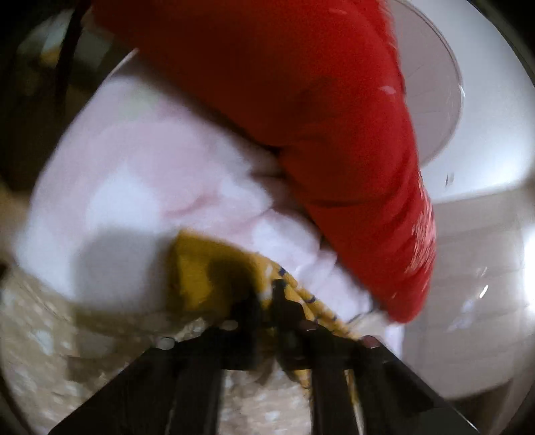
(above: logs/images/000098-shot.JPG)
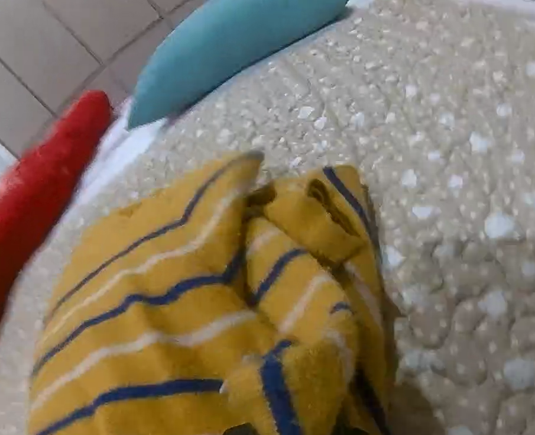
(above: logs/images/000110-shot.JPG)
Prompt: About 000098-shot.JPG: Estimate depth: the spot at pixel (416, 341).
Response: About 141.6 cm

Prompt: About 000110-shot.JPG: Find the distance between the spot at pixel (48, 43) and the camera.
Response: About 166.3 cm

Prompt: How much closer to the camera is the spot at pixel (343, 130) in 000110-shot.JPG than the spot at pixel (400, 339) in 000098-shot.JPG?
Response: 68.2 cm

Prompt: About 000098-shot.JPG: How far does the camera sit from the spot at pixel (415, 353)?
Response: About 136.4 cm

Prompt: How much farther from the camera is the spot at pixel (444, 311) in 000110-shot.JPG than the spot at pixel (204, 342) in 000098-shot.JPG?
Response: 7.2 cm

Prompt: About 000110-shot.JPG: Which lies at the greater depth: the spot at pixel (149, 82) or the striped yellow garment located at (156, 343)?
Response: The spot at pixel (149, 82)

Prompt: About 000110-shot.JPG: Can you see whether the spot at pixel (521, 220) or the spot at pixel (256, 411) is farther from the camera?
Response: The spot at pixel (521, 220)

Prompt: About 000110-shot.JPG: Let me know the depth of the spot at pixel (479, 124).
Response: About 19.5 cm

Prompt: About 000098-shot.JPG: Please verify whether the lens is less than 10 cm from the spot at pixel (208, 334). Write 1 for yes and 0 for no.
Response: 1

